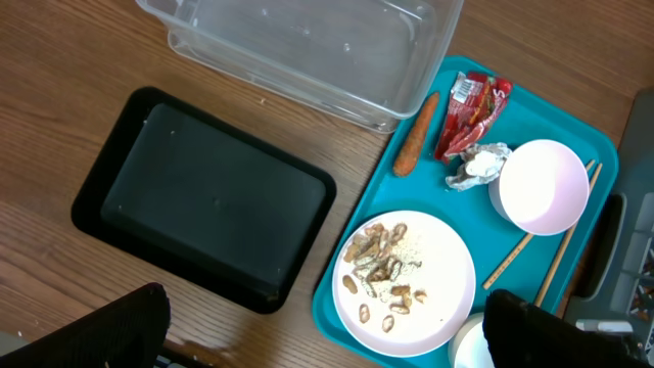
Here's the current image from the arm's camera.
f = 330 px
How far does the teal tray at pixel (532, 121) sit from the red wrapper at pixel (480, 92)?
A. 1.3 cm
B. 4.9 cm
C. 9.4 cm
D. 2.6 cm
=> C
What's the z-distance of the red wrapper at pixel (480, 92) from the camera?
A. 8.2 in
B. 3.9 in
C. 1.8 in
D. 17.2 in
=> D
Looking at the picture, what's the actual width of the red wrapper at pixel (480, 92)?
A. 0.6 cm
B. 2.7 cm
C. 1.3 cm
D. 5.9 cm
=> D
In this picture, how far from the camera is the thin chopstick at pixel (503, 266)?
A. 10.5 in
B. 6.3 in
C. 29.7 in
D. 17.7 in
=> D
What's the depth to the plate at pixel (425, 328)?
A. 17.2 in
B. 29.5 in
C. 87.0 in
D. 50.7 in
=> A
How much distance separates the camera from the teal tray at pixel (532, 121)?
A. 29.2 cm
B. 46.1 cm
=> B
